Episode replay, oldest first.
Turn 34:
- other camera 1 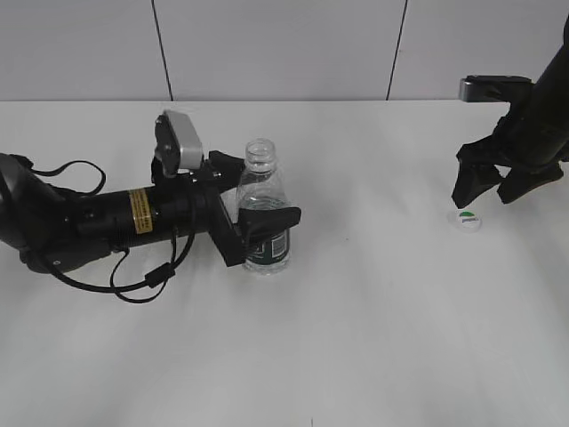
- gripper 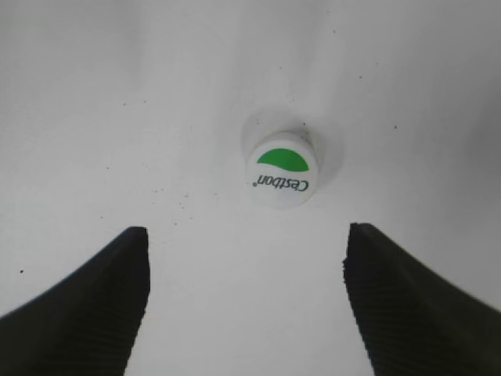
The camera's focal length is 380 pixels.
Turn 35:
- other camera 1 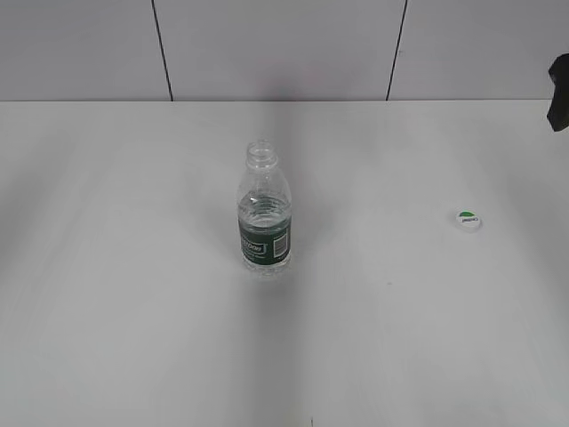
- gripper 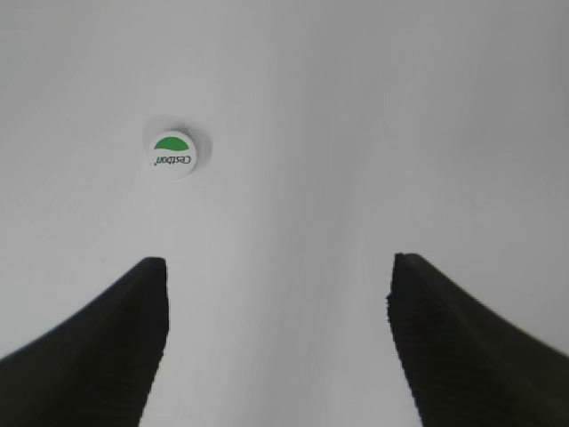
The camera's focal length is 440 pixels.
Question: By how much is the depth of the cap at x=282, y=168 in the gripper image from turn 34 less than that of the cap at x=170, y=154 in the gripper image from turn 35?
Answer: 12 cm

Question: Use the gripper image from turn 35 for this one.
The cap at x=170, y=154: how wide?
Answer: 3 cm

